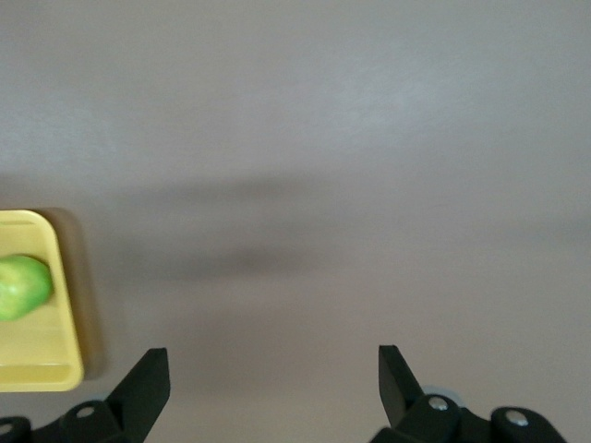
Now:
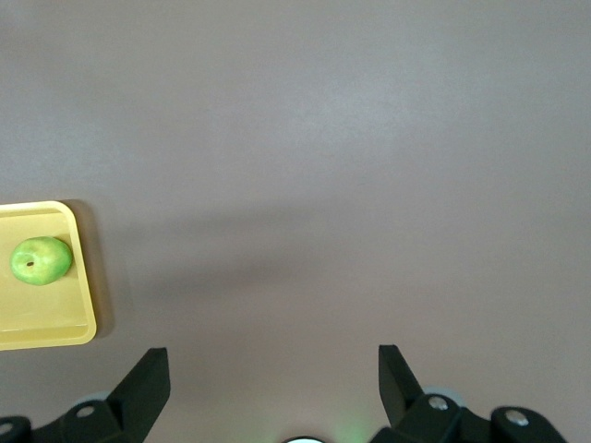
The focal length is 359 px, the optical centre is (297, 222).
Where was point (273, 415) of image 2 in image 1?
out of view
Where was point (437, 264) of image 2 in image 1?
[532, 315]
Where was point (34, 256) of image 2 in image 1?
[1, 285]
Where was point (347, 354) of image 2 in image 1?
hidden
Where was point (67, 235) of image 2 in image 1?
[44, 253]
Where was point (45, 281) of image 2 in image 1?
[15, 317]
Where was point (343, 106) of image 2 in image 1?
[425, 97]
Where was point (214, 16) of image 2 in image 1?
out of view
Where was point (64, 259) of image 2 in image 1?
[39, 287]
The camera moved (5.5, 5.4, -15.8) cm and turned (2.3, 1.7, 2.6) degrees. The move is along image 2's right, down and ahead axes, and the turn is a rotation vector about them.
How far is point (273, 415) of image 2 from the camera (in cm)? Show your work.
In image 1: out of view, so can't triangulate
Depth: about 69.2 cm
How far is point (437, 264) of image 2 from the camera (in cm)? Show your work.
In image 1: (532, 315)
Lens distortion: small
Without the rotation = (532, 315) rotated by (-2.3, -1.7, -2.6) degrees = (524, 318)
Shift in x = 524 - 437 = 87 px
Pixels from centre = 524 - 297 = 227 px
Depth = (focal length * move right - pixels from centre * move ahead) / shift = (359 * 5.5 - 227 * (-15.8)) / 87 = (1974.5 - (-3586.6)) / 87 = 5561.1 / 87 = 63.9 cm
